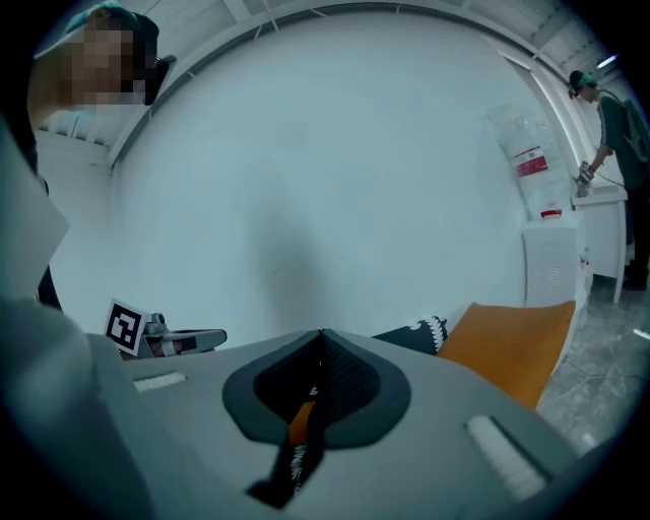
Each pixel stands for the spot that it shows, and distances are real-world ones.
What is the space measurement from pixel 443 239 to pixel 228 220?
92.9 centimetres

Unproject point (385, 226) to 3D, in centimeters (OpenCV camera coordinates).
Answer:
(22.8, -11.6, 54.9)

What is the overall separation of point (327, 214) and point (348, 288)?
0.299 m

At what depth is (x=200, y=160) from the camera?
649 millimetres

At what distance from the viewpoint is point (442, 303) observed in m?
0.540

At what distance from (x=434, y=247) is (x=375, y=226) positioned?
0.252 meters

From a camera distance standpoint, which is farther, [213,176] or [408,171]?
[213,176]

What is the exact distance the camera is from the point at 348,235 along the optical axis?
1.872 feet

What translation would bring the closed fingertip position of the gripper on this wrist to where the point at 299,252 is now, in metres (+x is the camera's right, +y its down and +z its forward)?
(-0.095, -0.075, 0.495)

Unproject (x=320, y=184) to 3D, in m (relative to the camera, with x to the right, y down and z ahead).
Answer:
(-0.017, -0.289, 0.568)

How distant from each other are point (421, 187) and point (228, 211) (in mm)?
841

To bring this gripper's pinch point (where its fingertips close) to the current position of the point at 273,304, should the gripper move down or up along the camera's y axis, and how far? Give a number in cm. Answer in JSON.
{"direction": "down", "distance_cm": 14.8}

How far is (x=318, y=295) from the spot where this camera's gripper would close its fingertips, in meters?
0.508

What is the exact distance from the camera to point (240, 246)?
0.633 m

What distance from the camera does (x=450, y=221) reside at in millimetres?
506

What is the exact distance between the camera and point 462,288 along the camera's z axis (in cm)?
52.1

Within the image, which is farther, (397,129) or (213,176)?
(213,176)

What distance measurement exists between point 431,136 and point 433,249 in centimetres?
48.9

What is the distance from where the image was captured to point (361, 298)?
0.585 meters

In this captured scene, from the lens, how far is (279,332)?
64.2 cm

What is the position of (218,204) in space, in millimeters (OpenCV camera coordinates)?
(-513, -259, 637)

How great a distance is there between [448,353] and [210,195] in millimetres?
1266

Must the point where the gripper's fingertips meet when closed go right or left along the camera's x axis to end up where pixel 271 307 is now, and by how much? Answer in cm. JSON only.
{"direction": "left", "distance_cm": 22.5}

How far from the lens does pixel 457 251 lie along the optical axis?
0.512 meters
